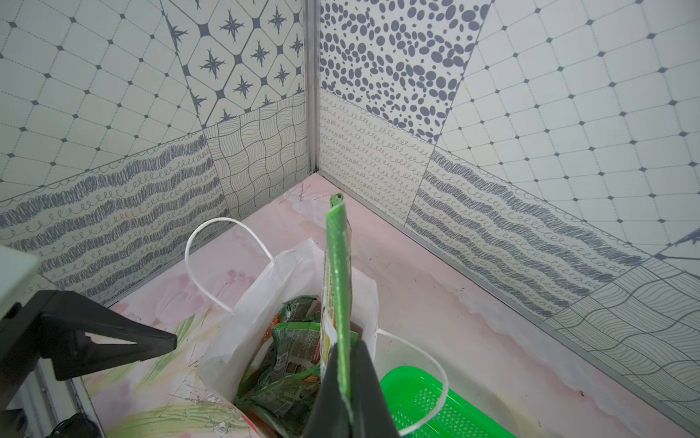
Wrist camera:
Operator: Range to the spot at pixel <489, 221>?
(A) 0.92 m
(B) 0.58 m
(C) 0.36 m
Robot: B
Operator: Which of the spot at pixel <460, 168> or the spot at pixel <399, 150> is the shorter distance from the camera?
(A) the spot at pixel <460, 168>
(B) the spot at pixel <399, 150>
Robot: A
Operator: Between the spot at pixel <372, 352> and the spot at pixel <489, 221>, how far is it?
(A) 0.77 m
(B) 0.15 m
(C) 0.26 m
(D) 0.45 m
Robot: D
